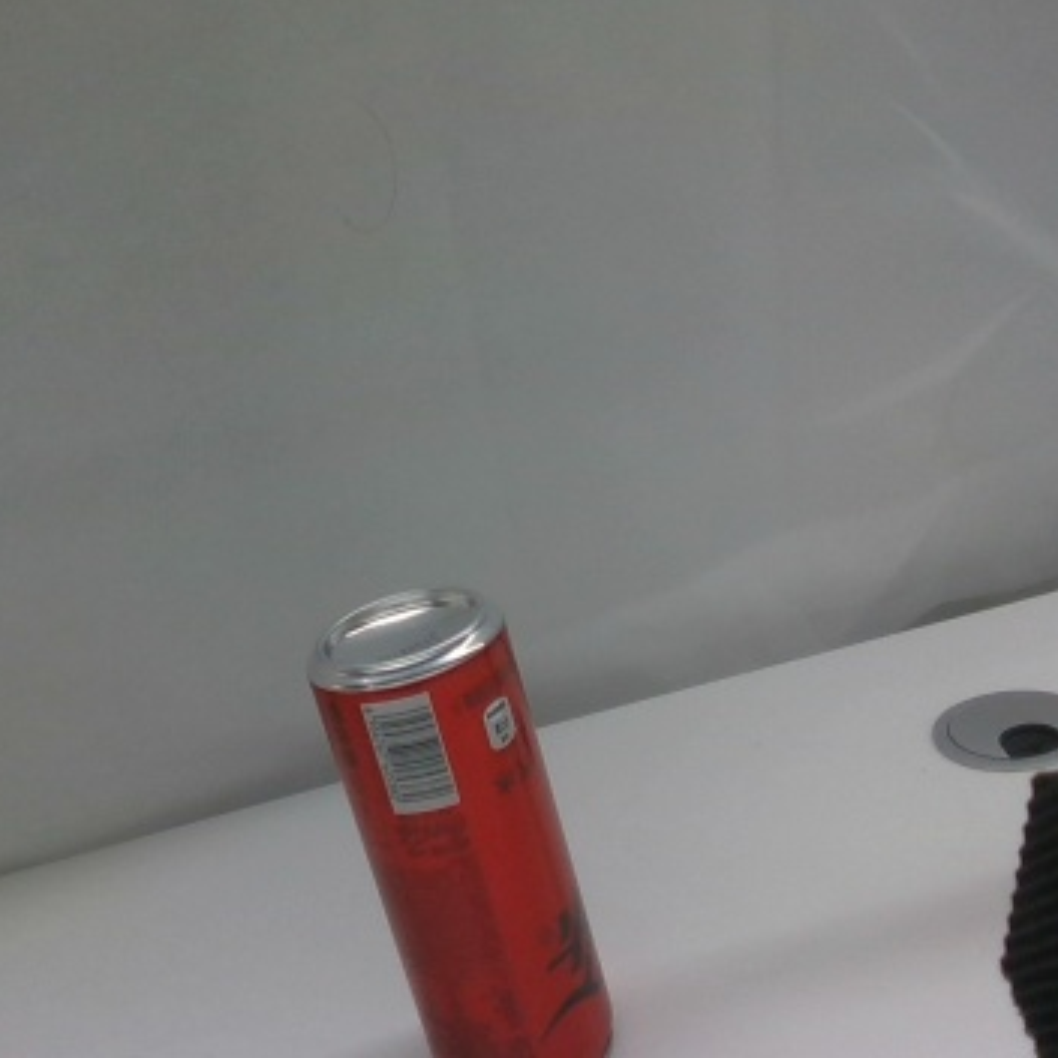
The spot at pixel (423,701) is 0.133 metres above the table.
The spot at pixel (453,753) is 0.117 metres above the table.
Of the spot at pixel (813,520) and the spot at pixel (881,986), the spot at pixel (813,520) is higher.
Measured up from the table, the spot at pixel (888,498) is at 0.047 metres.
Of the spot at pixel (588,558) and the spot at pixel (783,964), the spot at pixel (783,964) is lower.
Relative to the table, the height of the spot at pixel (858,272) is 0.151 metres.
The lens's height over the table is 0.269 metres.
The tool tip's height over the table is 0.204 metres.
